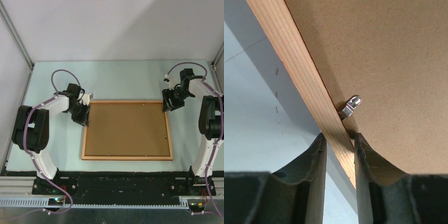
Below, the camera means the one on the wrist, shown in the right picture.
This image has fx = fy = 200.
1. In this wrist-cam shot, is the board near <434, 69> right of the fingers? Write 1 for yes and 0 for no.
1
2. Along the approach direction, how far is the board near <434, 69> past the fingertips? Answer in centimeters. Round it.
About 3 centimeters along the axis.
